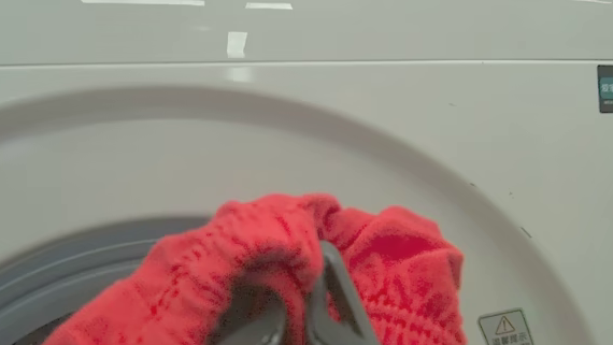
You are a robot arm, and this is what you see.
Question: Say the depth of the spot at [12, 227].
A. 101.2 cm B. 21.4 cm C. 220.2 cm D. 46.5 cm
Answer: B

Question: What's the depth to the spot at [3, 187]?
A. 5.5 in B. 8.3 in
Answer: B

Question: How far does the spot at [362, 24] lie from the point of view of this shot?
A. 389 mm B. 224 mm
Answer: B

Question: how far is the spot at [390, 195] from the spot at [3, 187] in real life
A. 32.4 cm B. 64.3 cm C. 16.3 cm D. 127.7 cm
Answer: C

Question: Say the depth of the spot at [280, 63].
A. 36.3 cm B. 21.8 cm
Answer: B

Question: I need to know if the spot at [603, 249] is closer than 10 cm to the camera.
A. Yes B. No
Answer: B

